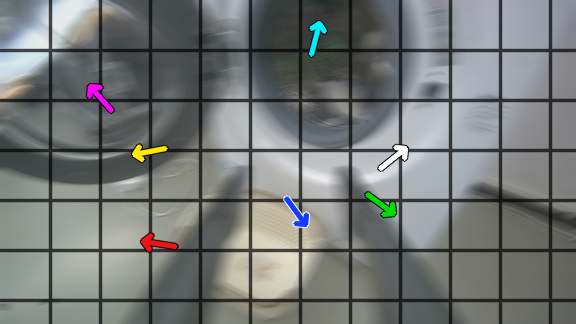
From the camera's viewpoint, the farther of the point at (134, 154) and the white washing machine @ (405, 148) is the point at (134, 154).
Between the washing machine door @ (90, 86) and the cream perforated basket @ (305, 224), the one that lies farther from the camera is the cream perforated basket.
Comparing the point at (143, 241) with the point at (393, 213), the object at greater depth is the point at (143, 241).
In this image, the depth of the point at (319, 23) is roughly 70.2 cm.
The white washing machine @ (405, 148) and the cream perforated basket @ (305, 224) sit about 30.0 cm from each other.
